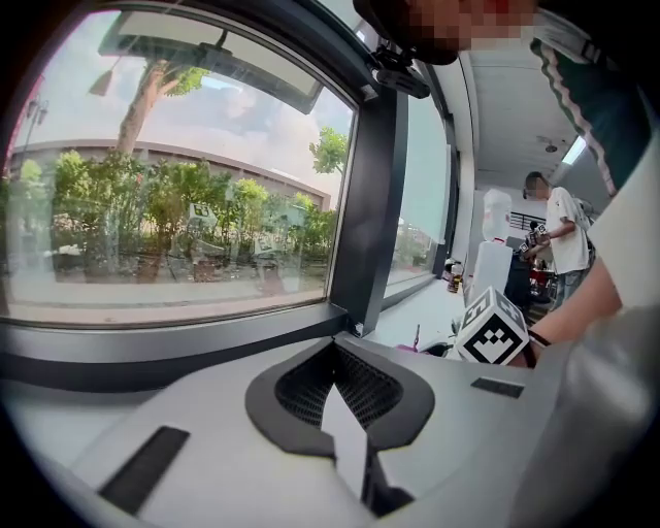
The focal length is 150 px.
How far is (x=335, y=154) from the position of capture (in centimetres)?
34.2

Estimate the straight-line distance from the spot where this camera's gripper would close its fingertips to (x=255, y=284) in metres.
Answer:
0.233

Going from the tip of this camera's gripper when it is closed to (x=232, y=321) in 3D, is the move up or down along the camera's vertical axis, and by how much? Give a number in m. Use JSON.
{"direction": "down", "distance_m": 0.050}

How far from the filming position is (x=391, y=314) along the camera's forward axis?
514 millimetres

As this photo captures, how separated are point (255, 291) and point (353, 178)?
13.31 inches

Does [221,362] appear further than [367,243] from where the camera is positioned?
No

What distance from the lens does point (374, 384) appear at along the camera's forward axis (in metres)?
0.065

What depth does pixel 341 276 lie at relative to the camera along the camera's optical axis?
1.240 ft

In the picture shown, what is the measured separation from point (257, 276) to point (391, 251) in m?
0.290

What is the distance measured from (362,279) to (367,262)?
0.041 m

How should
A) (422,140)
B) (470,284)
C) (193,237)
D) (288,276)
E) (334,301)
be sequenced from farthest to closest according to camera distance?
(470,284)
(422,140)
(334,301)
(288,276)
(193,237)

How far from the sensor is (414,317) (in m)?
0.506

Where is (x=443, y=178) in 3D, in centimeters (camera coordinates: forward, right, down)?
(131.8, 118.3, -88.0)

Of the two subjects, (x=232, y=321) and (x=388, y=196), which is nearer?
(x=232, y=321)

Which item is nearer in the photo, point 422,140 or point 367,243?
point 367,243

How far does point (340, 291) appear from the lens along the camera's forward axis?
0.380 meters

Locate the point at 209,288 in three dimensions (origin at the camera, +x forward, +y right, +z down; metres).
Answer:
(0.223, -0.207, 0.045)

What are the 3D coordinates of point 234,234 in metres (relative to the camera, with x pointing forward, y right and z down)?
(0.238, -0.165, -0.047)

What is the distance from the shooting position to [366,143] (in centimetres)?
32.1

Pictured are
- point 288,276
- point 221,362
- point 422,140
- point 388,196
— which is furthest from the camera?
point 422,140

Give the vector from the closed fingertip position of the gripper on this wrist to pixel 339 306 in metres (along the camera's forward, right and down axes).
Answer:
(0.270, 0.012, 0.059)

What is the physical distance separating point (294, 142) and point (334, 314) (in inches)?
14.85

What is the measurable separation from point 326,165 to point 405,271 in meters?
0.755

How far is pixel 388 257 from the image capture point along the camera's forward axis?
0.336 m

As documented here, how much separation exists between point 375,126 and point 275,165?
0.262m

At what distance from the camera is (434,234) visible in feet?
4.201

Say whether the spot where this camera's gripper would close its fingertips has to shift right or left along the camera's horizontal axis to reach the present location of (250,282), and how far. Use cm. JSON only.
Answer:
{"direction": "left", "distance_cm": 16.3}
